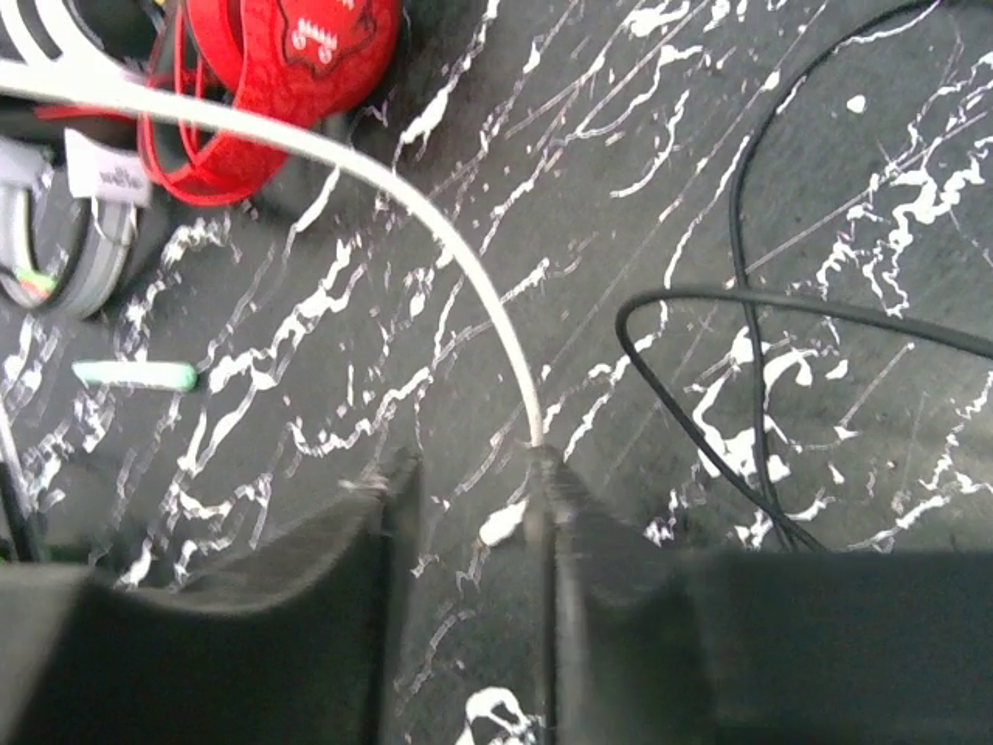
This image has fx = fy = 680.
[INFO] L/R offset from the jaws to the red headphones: left by 8cm
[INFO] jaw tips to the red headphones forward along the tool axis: 18cm
